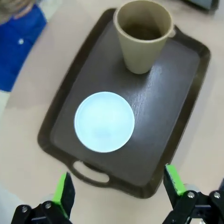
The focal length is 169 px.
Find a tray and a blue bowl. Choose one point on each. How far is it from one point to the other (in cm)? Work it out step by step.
Tray: pixel (173, 116), depth: about 37.3 cm
Blue bowl: pixel (104, 122), depth: about 34.1 cm
Offset in the image plane: about 14.9 cm
Depth offset = 37.3 - 34.1 = 3.2 cm
Distance = sqrt(offset in the image plane^2 + depth offset^2) = sqrt(14.9^2 + 3.2^2) = 15.2 cm
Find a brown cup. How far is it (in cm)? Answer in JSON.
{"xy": [143, 35], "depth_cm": 32.1}
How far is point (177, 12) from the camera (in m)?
0.405
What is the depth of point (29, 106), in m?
0.369
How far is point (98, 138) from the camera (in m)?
0.325
